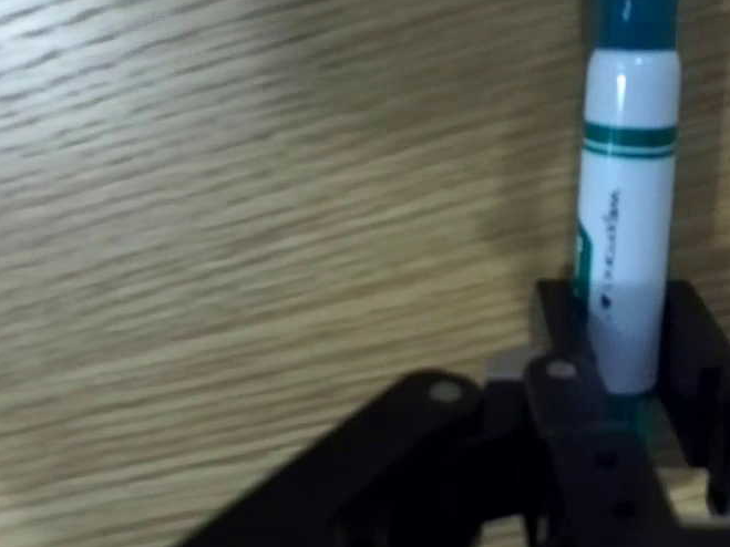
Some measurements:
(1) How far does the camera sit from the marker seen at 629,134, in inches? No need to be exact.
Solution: Roughly 5 inches from the viewpoint.
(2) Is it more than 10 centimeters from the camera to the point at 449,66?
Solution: yes
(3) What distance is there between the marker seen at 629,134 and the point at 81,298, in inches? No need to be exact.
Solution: Roughly 5 inches in a straight line.
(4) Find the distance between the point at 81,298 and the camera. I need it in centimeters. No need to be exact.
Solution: Depth: 20 centimeters.
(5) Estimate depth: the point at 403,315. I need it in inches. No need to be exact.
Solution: Roughly 7 inches.
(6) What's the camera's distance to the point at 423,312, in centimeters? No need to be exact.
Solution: Around 18 centimeters.
